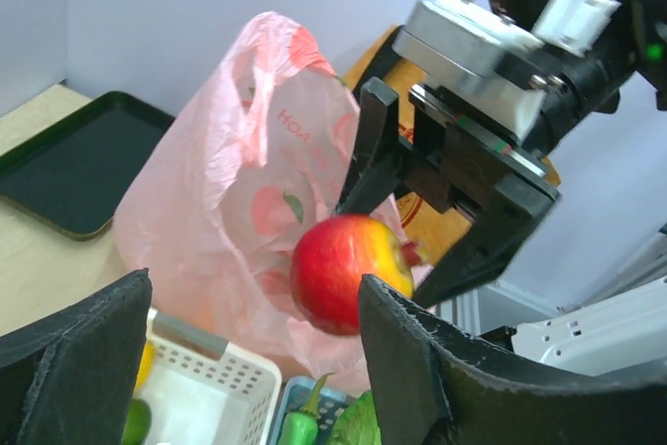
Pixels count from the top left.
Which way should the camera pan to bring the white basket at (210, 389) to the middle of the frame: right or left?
left
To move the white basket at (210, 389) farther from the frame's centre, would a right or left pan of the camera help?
right
